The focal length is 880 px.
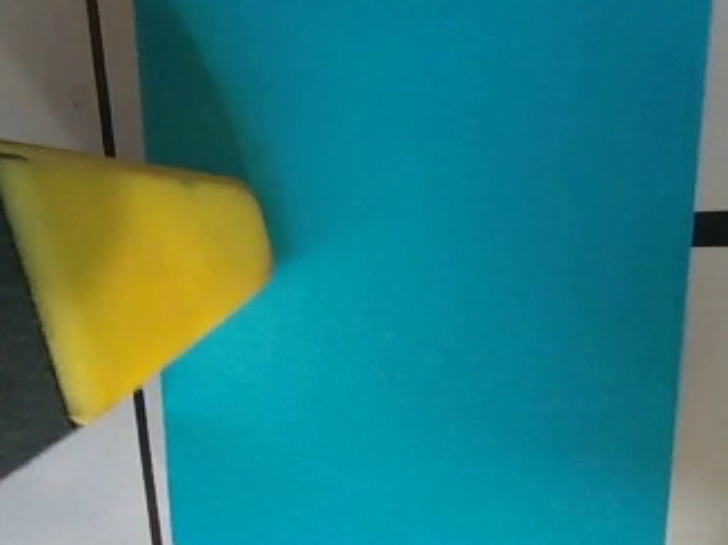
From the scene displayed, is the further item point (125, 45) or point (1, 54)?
point (1, 54)

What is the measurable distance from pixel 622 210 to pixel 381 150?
0.126 ft

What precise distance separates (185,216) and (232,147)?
0.03 metres

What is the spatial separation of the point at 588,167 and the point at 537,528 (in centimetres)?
4.9

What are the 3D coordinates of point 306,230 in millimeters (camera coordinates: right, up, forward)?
(-9, 6, 142)

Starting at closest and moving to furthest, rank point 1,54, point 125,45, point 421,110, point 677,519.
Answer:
point 677,519
point 421,110
point 125,45
point 1,54

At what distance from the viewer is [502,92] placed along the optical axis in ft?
0.38

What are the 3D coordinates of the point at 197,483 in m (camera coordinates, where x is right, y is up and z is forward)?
(-0.033, -0.041, 0.170)

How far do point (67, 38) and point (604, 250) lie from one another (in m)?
0.12

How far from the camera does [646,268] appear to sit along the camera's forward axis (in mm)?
103

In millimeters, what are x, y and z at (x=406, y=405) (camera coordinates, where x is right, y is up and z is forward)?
(6, -20, 131)

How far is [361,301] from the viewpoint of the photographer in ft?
0.44

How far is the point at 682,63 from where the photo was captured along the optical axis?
0.10m

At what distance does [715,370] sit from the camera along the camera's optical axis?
9.9cm

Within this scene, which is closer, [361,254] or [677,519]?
[677,519]

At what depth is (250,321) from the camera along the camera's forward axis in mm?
153

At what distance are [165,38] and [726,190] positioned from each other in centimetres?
10.3

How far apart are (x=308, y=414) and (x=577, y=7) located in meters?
0.08

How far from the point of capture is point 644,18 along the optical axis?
101mm

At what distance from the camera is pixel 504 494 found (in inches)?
4.76

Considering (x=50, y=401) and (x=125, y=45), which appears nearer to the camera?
(x=50, y=401)

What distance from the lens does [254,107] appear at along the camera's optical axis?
147 millimetres

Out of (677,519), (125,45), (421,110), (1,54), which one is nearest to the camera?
(677,519)
